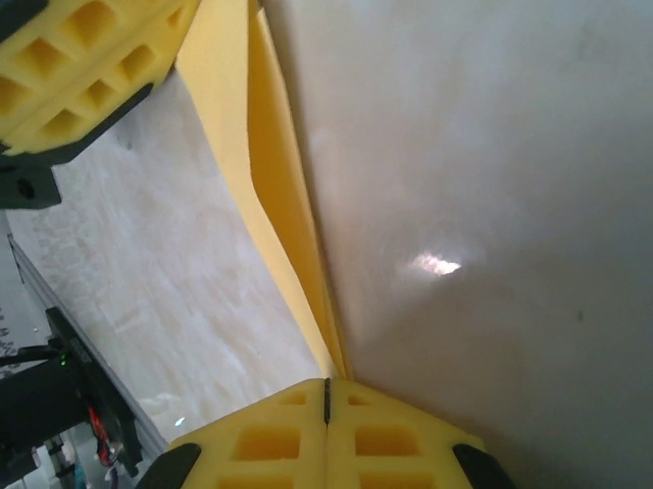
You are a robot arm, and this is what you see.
What's the spatial distance between point <356, 173> and point <254, 320>?
(A) 7 millimeters (B) 30 millimeters (C) 63 millimeters (D) 15 millimeters
(C) 63 millimeters
How far away from the viewer does point <254, 320> sit?
(A) 121 millimeters (B) 236 millimeters
(A) 121 millimeters
How far is point <599, 272> from me, looking through this camera?
(A) 103 millimeters (B) 52 millimeters
(B) 52 millimeters
